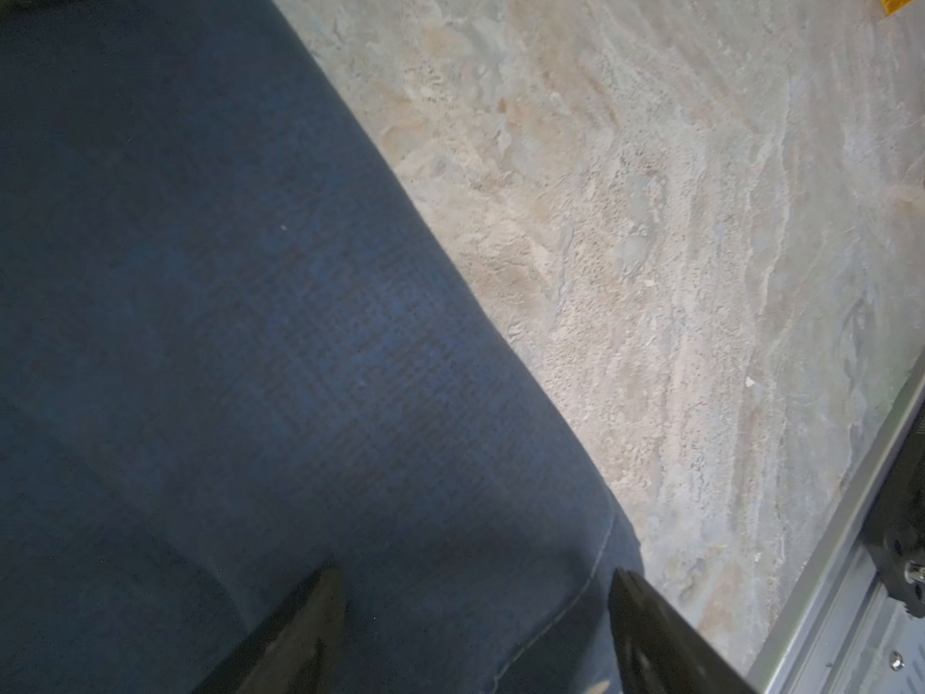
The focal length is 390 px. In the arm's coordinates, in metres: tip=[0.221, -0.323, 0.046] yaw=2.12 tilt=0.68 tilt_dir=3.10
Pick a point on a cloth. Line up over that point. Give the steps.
Cloth: at (182, 189)
Spot straight below the gripper: (440, 530)
Error right in the picture ≈ -0.069 m
Error up in the picture ≈ 0.089 m
Picture right, in the arm's axes = (cos(yaw), sin(yaw)) = (cos(2.12), sin(2.12)) = (-0.522, 0.853)
Picture up, in the arm's axes = (-sin(yaw), cos(yaw)) = (-0.853, -0.522)
Move = error right × picture right + error up × picture up = -0.069 × (-0.522, 0.853) + 0.089 × (-0.853, -0.522) = (-0.040, -0.105) m
New position = tip + move = (0.221, -0.323) + (-0.040, -0.105) = (0.181, -0.428) m
Length of the move = √((-0.040)² + (-0.105)²) = 0.112 m
Lined up to begin with (within 0.02 m)? 0.112 ≥ 0.02, so no
